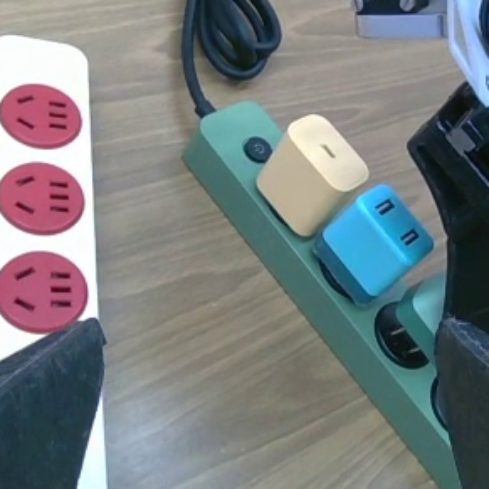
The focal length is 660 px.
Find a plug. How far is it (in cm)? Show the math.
Pixel: (375, 242)
Endpoints: (332, 278), (410, 212)
Size in pixels = √((410 − 332)² + (278 − 212)²) = 102 px
Actual size ≈ 5.0 cm
Depth = focal length × actual size / size in pixels = 660 × 5.0 / 102 = 32.4 cm
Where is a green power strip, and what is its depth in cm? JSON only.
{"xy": [400, 392], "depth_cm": 33.0}
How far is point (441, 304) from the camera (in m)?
0.303
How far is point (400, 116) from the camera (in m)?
0.463
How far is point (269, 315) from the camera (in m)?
0.344
